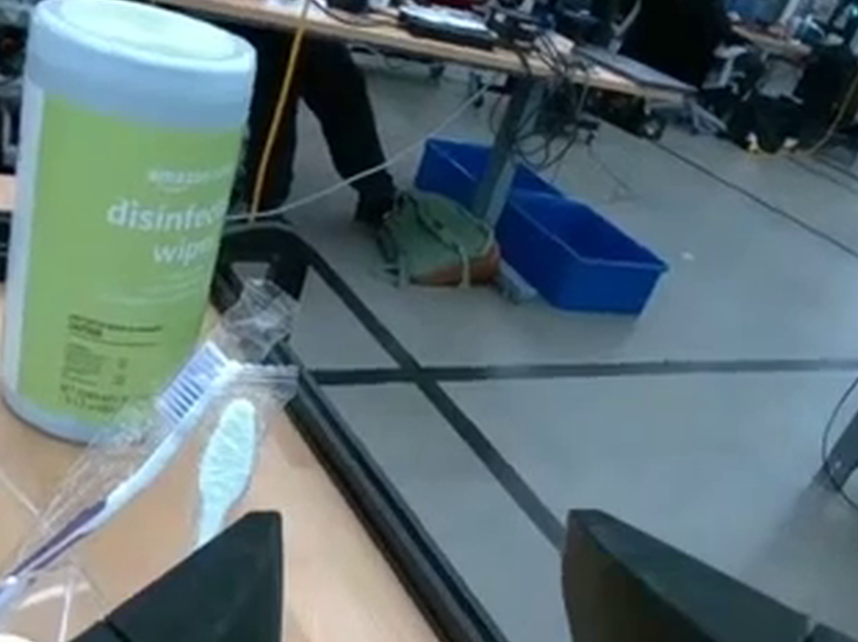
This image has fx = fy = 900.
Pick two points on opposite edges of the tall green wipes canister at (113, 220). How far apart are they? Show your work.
Real size ~ 10.0 cm
Endpoints: (14, 211), (221, 231)
Size in pixels = sqrt((221 - 14)**2 + (231 - 211)**2) = 208 px
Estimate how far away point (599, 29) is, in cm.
330.4
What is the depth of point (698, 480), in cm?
234.5
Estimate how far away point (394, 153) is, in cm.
360.3
